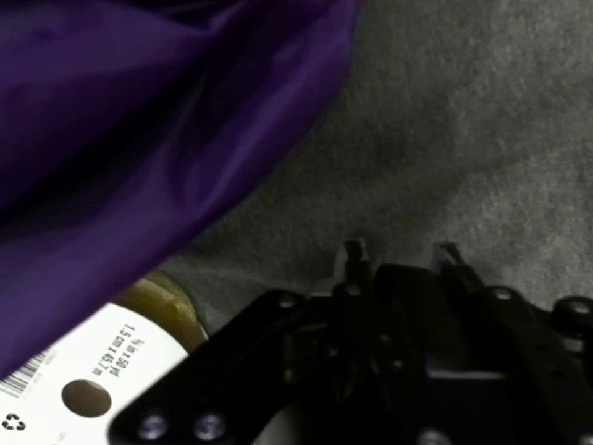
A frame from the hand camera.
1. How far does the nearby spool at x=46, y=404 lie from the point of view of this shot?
approx. 20.0 cm
